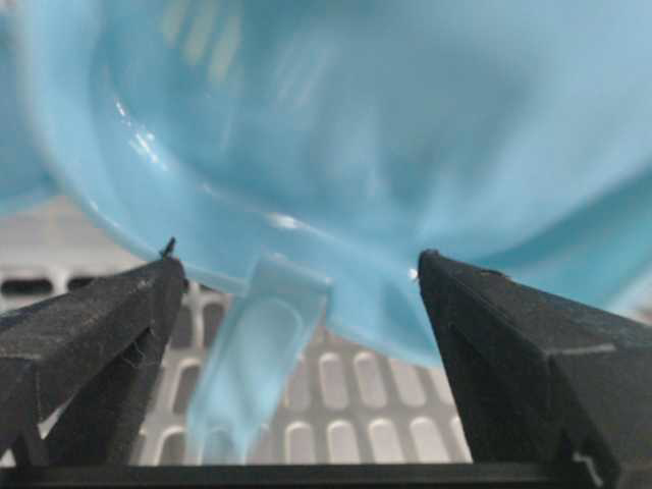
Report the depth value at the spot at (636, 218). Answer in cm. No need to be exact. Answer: approximately 24cm
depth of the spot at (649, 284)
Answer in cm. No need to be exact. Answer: approximately 24cm
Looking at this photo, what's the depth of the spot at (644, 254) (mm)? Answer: approximately 239mm
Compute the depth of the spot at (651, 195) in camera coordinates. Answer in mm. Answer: approximately 231mm
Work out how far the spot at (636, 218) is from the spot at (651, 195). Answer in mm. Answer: approximately 10mm
